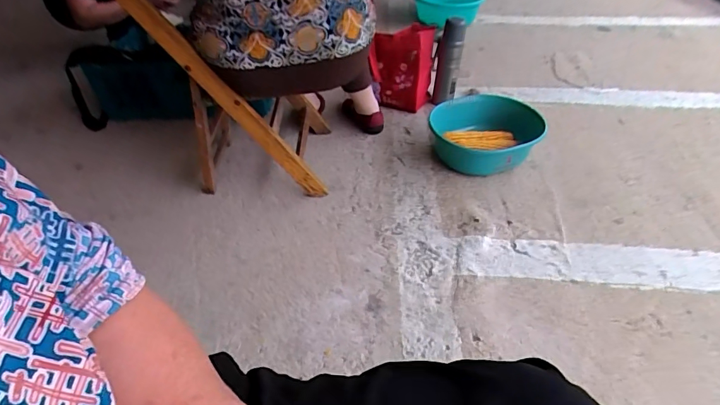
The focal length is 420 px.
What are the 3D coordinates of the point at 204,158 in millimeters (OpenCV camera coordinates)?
(-431, -122, 1175)

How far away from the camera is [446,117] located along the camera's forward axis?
1.32 metres

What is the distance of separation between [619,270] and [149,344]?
0.97 m

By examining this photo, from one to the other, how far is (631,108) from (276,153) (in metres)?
1.30

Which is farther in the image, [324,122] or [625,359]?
[324,122]

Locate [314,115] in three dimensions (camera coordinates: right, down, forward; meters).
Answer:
(-0.152, -0.289, 1.410)

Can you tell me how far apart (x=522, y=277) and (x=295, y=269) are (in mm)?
505

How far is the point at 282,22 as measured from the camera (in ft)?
2.79

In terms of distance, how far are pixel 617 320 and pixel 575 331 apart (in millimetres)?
93

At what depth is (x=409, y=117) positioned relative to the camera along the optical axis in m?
1.52

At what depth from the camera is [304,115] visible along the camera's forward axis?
1.41 meters

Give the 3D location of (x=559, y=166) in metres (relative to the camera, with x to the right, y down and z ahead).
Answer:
(0.593, -0.106, 1.261)

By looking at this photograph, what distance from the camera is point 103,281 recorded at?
0.863ft

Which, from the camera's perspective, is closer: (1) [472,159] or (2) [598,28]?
(1) [472,159]

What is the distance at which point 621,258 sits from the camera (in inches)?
37.81

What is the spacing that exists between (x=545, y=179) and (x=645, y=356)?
0.56 meters

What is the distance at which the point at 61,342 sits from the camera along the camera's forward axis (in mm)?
189

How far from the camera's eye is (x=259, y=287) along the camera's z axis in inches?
37.47

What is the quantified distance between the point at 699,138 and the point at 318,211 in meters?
1.22

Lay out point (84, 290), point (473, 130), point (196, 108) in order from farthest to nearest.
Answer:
1. point (473, 130)
2. point (196, 108)
3. point (84, 290)

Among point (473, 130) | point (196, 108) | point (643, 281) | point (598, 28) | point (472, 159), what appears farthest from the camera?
point (598, 28)

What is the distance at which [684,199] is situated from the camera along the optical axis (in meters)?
1.10
